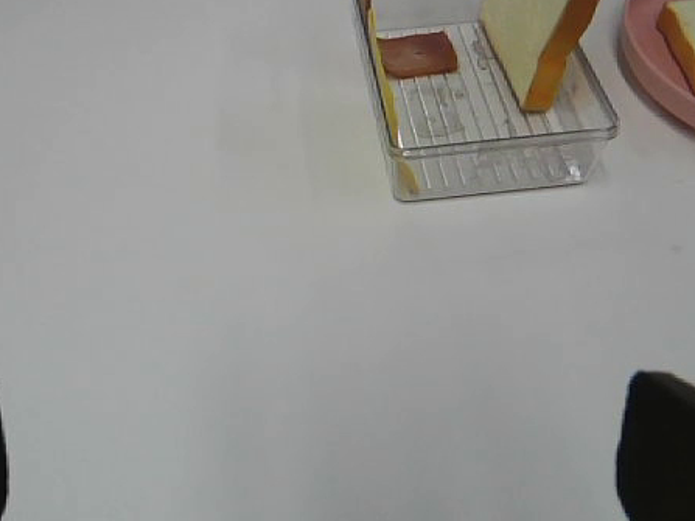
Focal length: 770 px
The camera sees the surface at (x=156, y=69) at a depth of 55.2 centimeters.
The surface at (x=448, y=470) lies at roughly 36.8 centimeters from the camera.
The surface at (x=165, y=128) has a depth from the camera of 51.3 centimeters.
